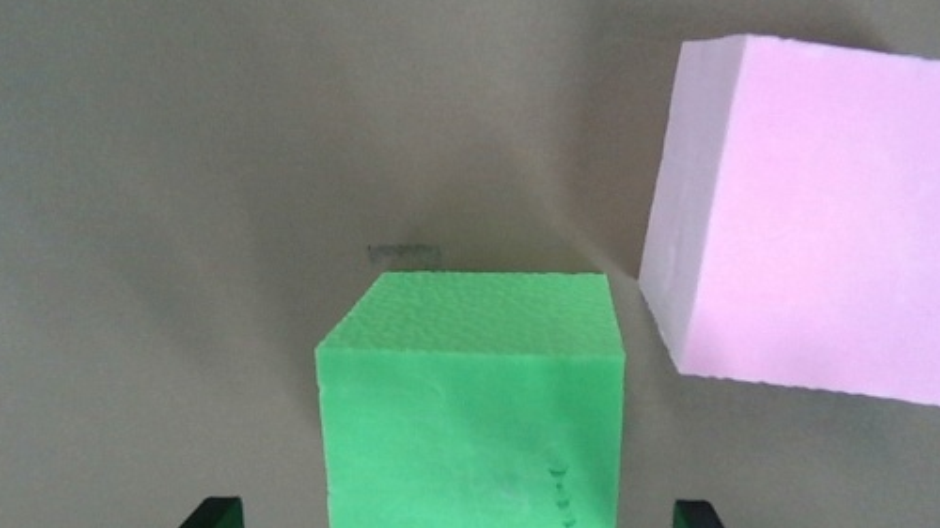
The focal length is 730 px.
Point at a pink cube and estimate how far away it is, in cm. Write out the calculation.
Location: (856, 222)
Endpoints: (839, 391), (884, 54)
Apparent span = sqrt((884 - 839)**2 + (391 - 54)**2) = 340 px
Physical span ~ 6.0 cm
Depth = focal length * physical span / apparent span = 730 * 6.0 / 340 = 12.9 cm
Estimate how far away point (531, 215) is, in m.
0.191
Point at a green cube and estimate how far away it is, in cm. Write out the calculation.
Location: (470, 448)
Endpoints: (324, 445), (620, 449)
Apparent span = sqrt((620 - 324)**2 + (449 - 445)**2) = 296 px
Physical span ~ 5.7 cm
Depth = focal length * physical span / apparent span = 730 * 5.7 / 296 = 14.1 cm
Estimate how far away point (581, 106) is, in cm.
18.3
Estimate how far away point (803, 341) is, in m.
0.133
